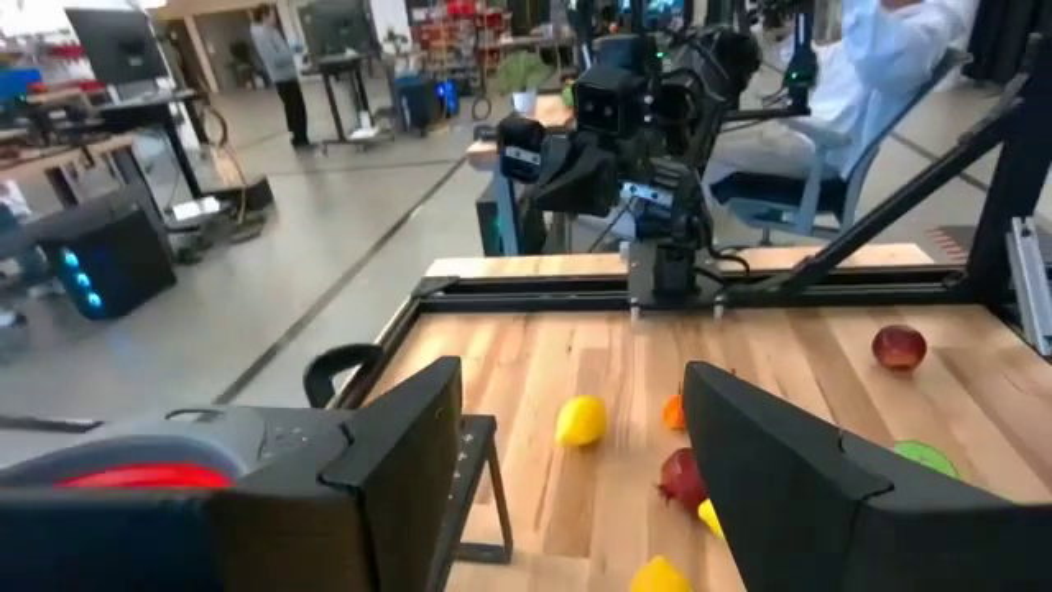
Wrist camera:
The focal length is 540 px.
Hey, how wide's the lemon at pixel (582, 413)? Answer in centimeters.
4.6 cm.
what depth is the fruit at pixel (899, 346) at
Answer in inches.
21.4 in.
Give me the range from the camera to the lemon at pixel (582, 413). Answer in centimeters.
50.5 cm.
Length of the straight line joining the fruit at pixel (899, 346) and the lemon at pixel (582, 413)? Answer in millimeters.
339 mm.
